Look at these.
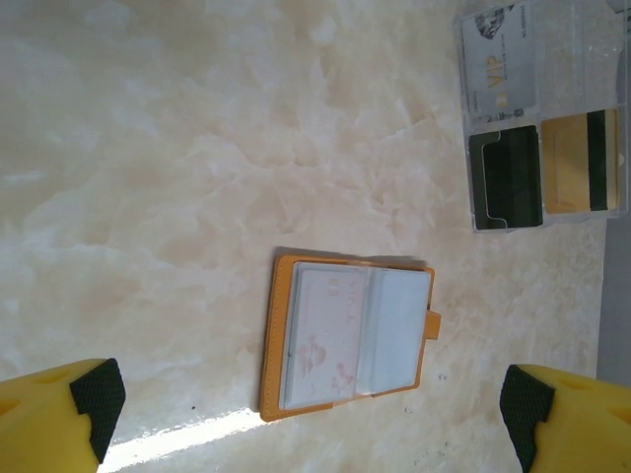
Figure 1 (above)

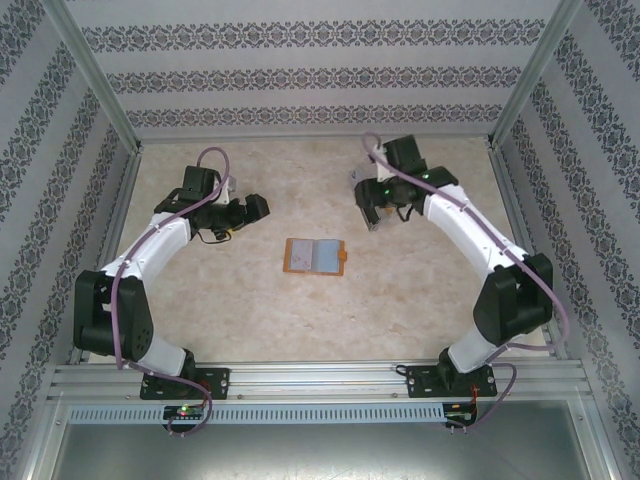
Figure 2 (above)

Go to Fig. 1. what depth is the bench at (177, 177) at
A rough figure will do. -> 205 mm.
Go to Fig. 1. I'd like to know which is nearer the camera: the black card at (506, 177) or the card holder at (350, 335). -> The card holder.
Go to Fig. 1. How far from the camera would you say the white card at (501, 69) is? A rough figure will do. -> 338 mm.
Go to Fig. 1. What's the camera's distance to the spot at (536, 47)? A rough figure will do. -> 324 mm.
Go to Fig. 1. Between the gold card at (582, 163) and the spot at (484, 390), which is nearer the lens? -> The gold card at (582, 163).
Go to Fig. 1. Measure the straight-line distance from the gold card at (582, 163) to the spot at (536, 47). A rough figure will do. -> 110 mm.
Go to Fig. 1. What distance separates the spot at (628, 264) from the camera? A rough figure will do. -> 639 mm.
